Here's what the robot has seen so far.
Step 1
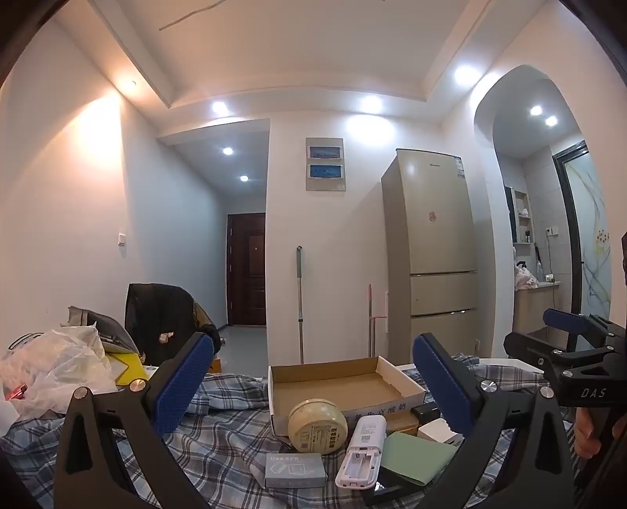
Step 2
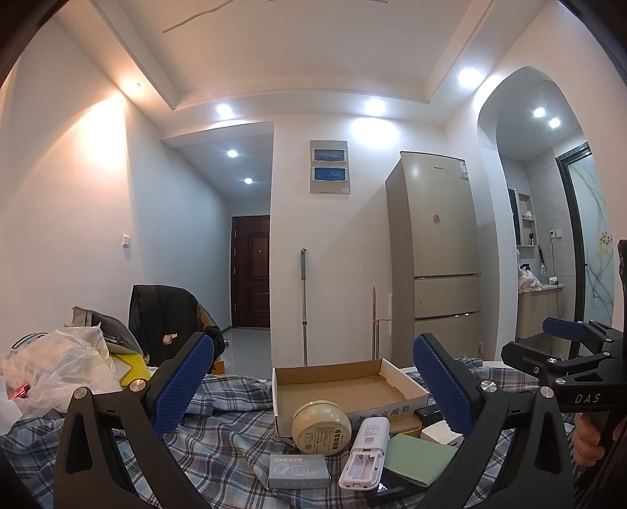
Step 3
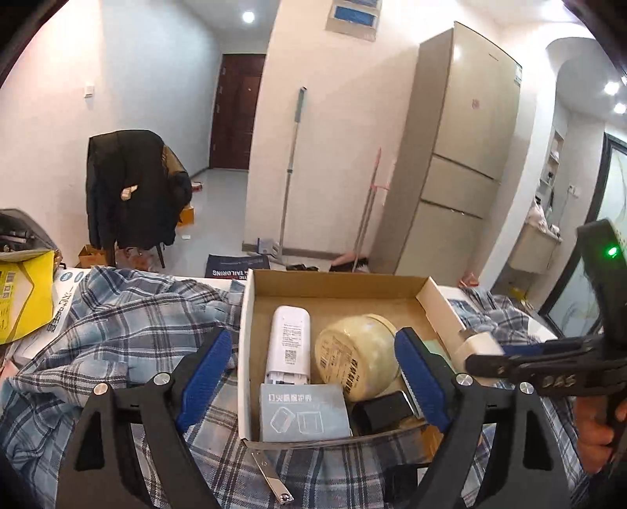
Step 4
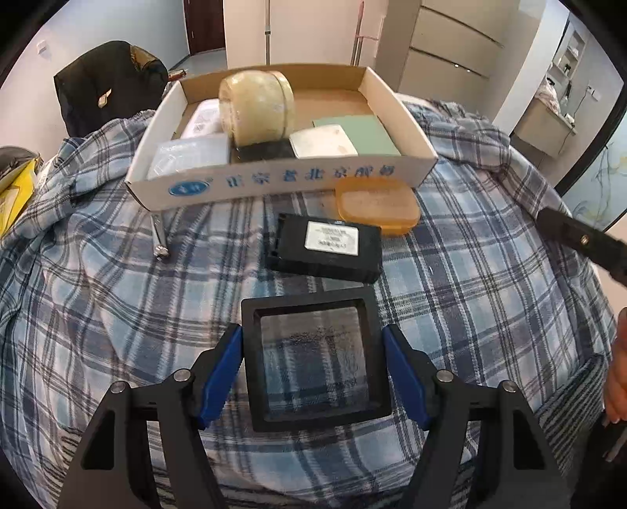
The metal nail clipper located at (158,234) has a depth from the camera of 15.2 cm.
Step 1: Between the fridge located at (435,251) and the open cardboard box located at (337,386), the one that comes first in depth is the open cardboard box.
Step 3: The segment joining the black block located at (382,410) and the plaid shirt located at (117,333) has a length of 25.0 cm.
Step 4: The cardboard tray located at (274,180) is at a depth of 16.2 cm.
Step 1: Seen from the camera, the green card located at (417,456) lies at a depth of 18.0 cm.
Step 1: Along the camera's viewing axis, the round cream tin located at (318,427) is 22.9 cm out.
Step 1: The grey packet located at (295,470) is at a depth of 18.4 cm.
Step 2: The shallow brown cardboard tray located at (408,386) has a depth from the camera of 37.2 cm.
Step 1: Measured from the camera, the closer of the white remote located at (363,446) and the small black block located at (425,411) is the white remote.
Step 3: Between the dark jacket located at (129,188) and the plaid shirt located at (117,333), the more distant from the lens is the dark jacket.
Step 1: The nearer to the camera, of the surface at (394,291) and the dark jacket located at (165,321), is the dark jacket located at (165,321).
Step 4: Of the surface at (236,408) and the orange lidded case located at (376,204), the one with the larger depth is the orange lidded case located at (376,204).
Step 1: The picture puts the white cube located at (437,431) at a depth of 22.7 cm.
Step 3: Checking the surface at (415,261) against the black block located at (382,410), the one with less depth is the black block located at (382,410).
